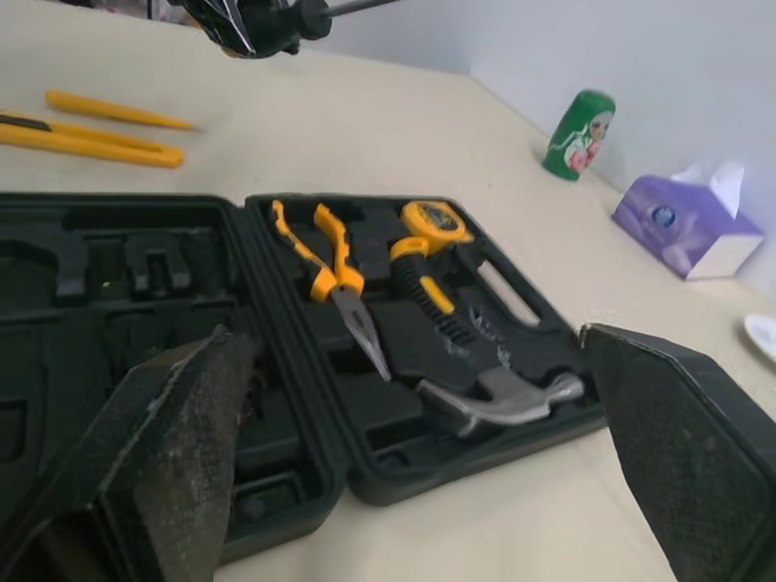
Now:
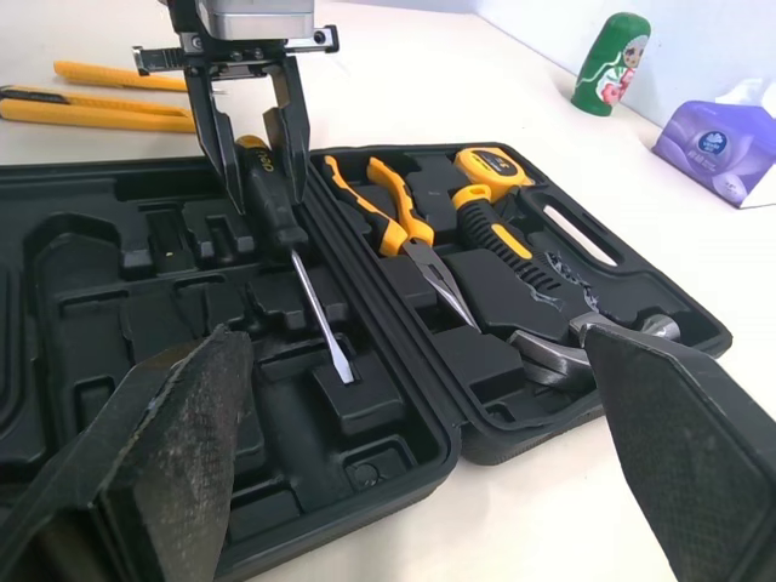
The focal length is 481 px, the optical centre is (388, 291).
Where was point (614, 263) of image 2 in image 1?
[533, 321]
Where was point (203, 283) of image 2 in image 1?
[135, 314]
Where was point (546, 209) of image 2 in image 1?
[481, 265]
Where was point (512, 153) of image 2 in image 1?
[458, 208]
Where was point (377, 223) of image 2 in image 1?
[310, 268]
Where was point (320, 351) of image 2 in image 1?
hidden
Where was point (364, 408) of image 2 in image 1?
[260, 444]
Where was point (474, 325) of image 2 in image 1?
[385, 372]
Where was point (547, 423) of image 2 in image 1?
[432, 471]
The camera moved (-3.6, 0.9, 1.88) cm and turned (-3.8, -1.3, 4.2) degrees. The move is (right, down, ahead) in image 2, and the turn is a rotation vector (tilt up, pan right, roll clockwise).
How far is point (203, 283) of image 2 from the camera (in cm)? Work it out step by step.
In image 1: (135, 314)
Lens distortion: small
Without the rotation = (135, 314) rotated by (3.8, 1.3, -4.2) degrees = (150, 300)
Disparity in x = 150 − 203 = -53 px
Pixels from centre = 150 − 388 = -238 px
Depth = (focal length × move right − pixels from centre × move ahead) ÷ disparity = (481 × (-3.6) − (-238) × 1.88) ÷ (-53) = (-1731.6 − (-447.44)) ÷ (-53) = -1284.16 ÷ (-53) = 24.2 cm
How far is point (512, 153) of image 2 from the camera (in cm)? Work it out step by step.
In image 1: (458, 208)
Lens distortion: small
Without the rotation = (458, 208) rotated by (3.8, 1.3, -4.2) degrees = (463, 169)
Disparity in x = 463 − 512 = -49 px
Pixels from centre = 463 − 388 = 75 px
Depth = (focal length × move right − pixels from centre × move ahead) ÷ disparity = (481 × (-3.6) − 75 × 1.88) ÷ (-49) = (-1731.6 − 141) ÷ (-49) = -1872.6 ÷ (-49) = 38.2 cm
